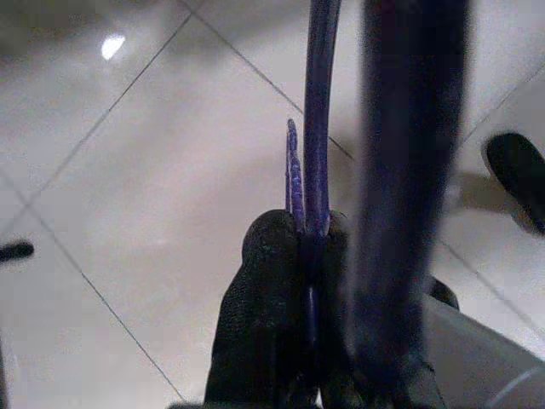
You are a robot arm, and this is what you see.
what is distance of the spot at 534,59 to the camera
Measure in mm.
Estimated at 568 mm.
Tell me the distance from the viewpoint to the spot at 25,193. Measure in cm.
Around 82.0 cm.
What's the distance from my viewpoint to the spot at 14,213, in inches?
Close to 32.5 in.
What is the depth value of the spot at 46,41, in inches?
Its depth is about 33.5 in.
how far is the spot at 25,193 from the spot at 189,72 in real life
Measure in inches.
Close to 19.4 in.
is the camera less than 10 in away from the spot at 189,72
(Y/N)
N
